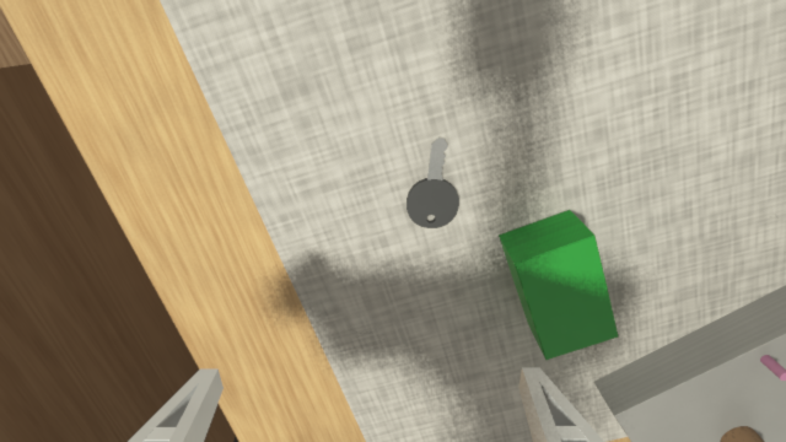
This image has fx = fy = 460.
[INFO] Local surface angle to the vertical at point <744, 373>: 90 degrees
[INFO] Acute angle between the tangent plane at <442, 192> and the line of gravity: 90 degrees
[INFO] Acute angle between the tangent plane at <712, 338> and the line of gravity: 0 degrees
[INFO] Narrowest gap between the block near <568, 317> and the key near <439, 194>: 24 mm
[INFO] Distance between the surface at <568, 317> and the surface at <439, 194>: 78 mm
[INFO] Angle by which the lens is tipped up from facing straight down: 24 degrees
